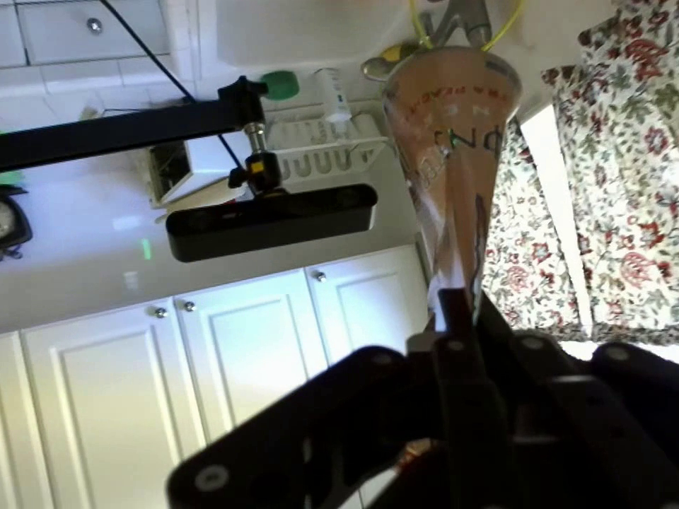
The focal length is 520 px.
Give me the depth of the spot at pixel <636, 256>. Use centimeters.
77.8 cm
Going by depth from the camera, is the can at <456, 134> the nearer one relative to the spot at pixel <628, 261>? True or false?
true
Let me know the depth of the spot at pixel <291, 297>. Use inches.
61.8 in
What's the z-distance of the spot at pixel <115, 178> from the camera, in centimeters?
182.1 cm
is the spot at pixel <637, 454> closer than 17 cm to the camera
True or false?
true
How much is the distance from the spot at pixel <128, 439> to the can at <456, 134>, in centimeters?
146.4 cm
